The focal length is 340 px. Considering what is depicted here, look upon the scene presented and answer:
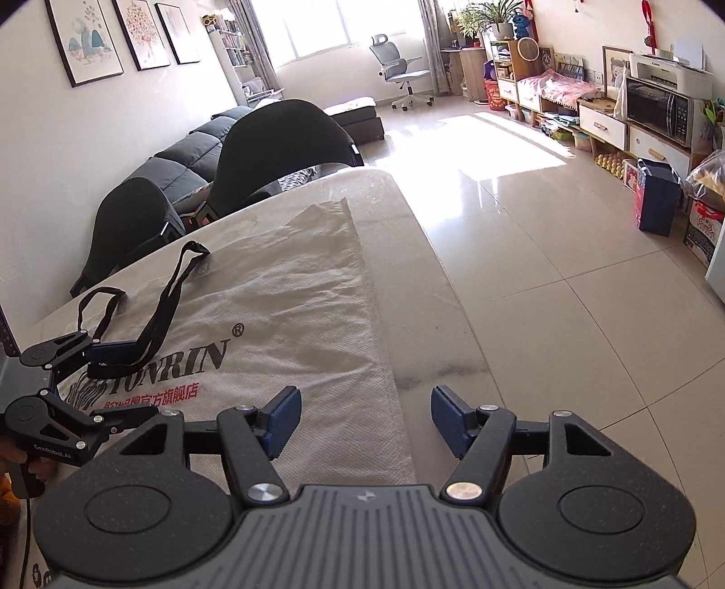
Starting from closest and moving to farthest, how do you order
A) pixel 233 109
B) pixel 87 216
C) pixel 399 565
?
1. pixel 399 565
2. pixel 87 216
3. pixel 233 109

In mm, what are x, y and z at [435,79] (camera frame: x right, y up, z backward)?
(974, 3239, -3813)

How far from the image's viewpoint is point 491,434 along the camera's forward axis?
0.083 metres

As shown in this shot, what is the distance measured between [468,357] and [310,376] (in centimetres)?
9.4

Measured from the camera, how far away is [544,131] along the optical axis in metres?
2.186

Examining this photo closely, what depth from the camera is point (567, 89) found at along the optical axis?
5.537 ft

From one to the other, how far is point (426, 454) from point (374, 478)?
0.027m

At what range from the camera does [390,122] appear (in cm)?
338.4

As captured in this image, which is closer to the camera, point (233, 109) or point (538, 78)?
point (538, 78)

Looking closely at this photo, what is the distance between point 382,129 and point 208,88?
5.791ft

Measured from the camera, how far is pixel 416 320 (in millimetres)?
210

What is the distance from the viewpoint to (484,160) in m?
2.072

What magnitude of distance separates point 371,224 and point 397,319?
130 mm

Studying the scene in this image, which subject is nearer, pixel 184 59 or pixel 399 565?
pixel 399 565

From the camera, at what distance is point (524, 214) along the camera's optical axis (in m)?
1.508

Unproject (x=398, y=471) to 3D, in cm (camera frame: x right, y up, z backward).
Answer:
(1.6, -7.4, -14.6)

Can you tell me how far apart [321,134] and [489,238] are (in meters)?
0.887

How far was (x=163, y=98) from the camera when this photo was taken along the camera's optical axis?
171.6 cm

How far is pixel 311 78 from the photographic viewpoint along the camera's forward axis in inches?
152.31

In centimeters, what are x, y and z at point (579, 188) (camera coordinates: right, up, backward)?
(121.9, 71.1, -155.1)

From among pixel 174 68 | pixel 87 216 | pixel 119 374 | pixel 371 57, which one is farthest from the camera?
pixel 371 57

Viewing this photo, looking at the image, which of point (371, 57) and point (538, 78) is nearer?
point (538, 78)

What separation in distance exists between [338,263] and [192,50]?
3.421 metres
